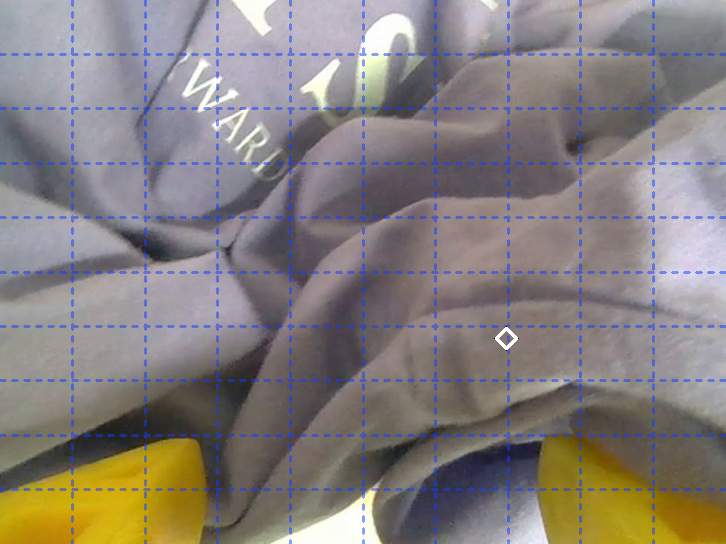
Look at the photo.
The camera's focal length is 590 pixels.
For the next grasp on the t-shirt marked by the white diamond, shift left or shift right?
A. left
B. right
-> B
